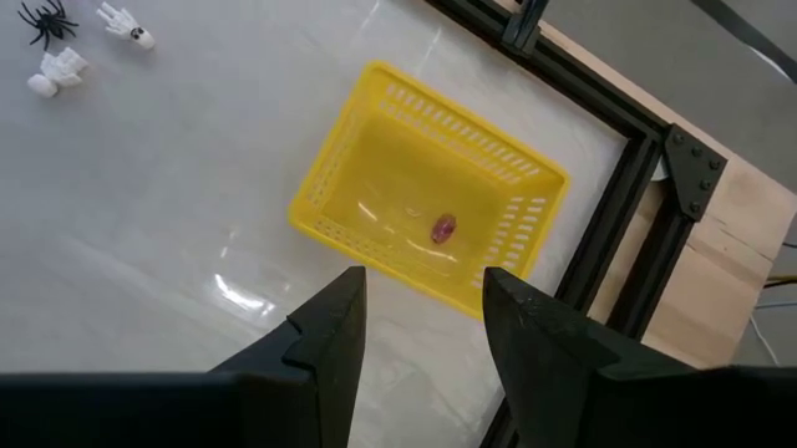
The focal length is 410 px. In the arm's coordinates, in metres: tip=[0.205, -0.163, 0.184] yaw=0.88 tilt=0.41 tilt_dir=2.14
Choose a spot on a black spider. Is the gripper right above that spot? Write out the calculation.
Black spider: pixel (50, 25)
Spot straight below the gripper: (384, 259)
Gap right in the image ≈ -0.213 m
Gap up in the image ≈ 0.151 m
Image right, in the arm's axes = (cos(yaw), sin(yaw)) = (cos(0.88), sin(0.88)) = (0.637, 0.771)
Image up, in the arm's axes = (-sin(yaw), cos(yaw)) = (-0.771, 0.637)
Move = gap right × image right + gap up × image up = -0.213 × (0.637, 0.771) + 0.151 × (-0.771, 0.637) = (-0.252, -0.068) m
Goal = tip + move = (0.205, -0.163) + (-0.252, -0.068) = (-0.047, -0.231) m
Length of the move = √((-0.252)² + (-0.068)²) = 0.261 m
Lined up (within 0.02 m)? 0.261 ≥ 0.02, so no
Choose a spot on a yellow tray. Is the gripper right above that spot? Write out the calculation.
Yellow tray: pixel (424, 199)
Spot straight below the gripper: (384, 259)
Gap right in the image ≈ 0.035 m
Gap up in the image ≈ 0.042 m
Image right, in the arm's axes = (cos(yaw), sin(yaw)) = (cos(0.88), sin(0.88)) = (0.637, 0.771)
Image up, in the arm's axes = (-sin(yaw), cos(yaw)) = (-0.771, 0.637)
Move = gap right × image right + gap up × image up = 0.035 × (0.637, 0.771) + 0.042 × (-0.771, 0.637) = (-0.010, 0.054) m
Goal = tip + move = (0.205, -0.163) + (-0.010, 0.054) = (0.195, -0.109) m
Length of the move = √((-0.010)² + 0.054²) = 0.055 m
Lined up (within 0.02 m)? 0.055 ≥ 0.02, so no
